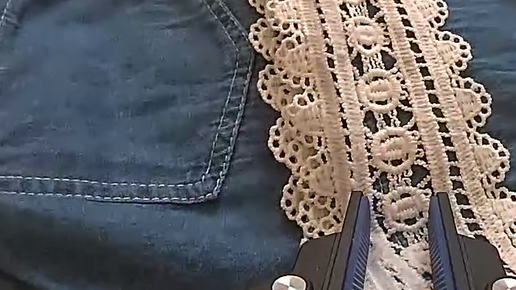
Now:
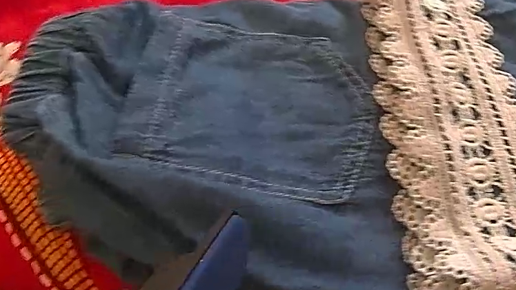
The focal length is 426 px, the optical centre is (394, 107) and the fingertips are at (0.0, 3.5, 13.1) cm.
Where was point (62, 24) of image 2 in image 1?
out of view
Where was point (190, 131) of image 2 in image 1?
[16, 123]
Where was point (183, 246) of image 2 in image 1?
[17, 288]
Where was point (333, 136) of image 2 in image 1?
[199, 99]
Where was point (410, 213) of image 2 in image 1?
[302, 210]
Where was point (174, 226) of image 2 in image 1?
out of view
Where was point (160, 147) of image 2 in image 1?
out of view
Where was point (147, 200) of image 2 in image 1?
out of view
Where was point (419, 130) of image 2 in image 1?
[306, 93]
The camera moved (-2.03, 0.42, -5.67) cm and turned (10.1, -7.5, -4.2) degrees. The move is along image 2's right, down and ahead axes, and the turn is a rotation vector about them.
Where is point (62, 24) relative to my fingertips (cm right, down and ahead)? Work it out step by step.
In image 1: out of view, so can't triangulate
Depth ~ 16.4 cm
Right of the camera ~ -16.8 cm
Down from the camera ~ -4.2 cm
From the fingertips = (right, down, depth) - fingertips = (-16.8, -4.2, 16.4) - (0.0, 3.5, 13.1) = (-16.8, -7.7, 3.3) cm
Between the fingers? no
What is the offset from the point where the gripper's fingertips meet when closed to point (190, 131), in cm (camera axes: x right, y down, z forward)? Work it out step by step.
In image 1: (16, 123)
Lens distortion: too large to triangulate
Depth ~ 16.0 cm
Right of the camera ~ -8.4 cm
Down from the camera ~ 1.0 cm
From the fingertips = (right, down, depth) - fingertips = (-8.4, 1.0, 16.0) - (0.0, 3.5, 13.1) = (-8.4, -2.5, 2.9) cm
Between the fingers? no
